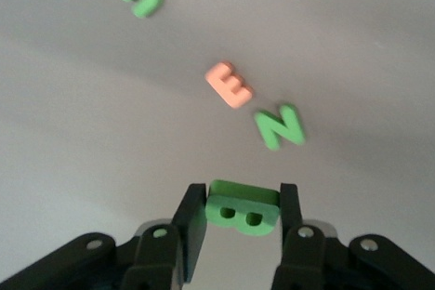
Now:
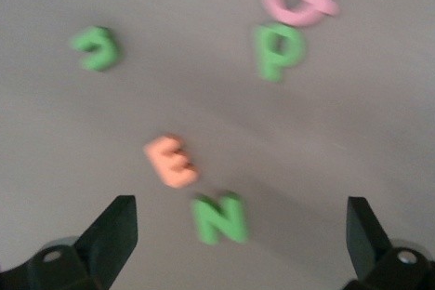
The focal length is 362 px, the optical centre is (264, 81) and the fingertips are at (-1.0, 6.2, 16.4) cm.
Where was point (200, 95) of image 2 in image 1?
[242, 21]
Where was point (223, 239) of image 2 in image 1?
[286, 143]
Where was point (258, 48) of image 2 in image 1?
out of view
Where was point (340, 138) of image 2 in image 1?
[376, 37]
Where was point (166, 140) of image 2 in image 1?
[221, 67]
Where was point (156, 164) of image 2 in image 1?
[217, 90]
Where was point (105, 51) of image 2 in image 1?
out of view
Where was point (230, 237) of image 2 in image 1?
[292, 141]
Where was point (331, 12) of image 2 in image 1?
out of view
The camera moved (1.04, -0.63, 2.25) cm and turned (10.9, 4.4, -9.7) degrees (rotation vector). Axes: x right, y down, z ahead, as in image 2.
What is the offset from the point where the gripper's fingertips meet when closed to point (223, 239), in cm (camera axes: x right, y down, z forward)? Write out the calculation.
In image 1: (286, 143)
Lens distortion: small
With the camera's turn undone = (286, 143) rotated by (-10.9, -4.4, 9.7) degrees = (241, 217)
Disparity in y = 217 - 239 = -22 px
Pixels from centre = 217 - 81 = 136 px
Depth = (focal length · move down - pixels from centre · move ahead) / disparity = (362 · (-0.63) - 136 · 2.25) / (-22) = (-228.06 - 306) / (-22) = -534.06 / (-22) = 24.3 cm
Right of the camera = (x - centre x) · depth / focal length = (223 - 264) · 24.3 / 362 = -2.8 cm
Down from the camera = (y - centre y) · depth / focal length = (239 - 81) · 24.3 / 362 = 10.6 cm
From the fingertips = (right, down, depth) - fingertips = (-2.8, 10.6, 24.3) - (-1.0, 6.2, 16.4) = (-1.8, 4.4, 7.9) cm
Between the fingers? no
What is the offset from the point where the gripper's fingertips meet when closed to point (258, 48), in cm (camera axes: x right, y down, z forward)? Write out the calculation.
In image 1: out of view, so can't triangulate
Estimated depth ≈ 22.3 cm
Right of the camera = (x - centre x) · depth / focal length = (258 - 264) · 22.3 / 362 = -0.4 cm
Down from the camera = (y - centre y) · depth / focal length = (48 - 81) · 22.3 / 362 = -2.0 cm
From the fingertips = (right, down, depth) - fingertips = (-0.4, -2.0, 22.3) - (-1.0, 6.2, 16.4) = (0.6, -8.2, 5.9) cm
Between the fingers? no
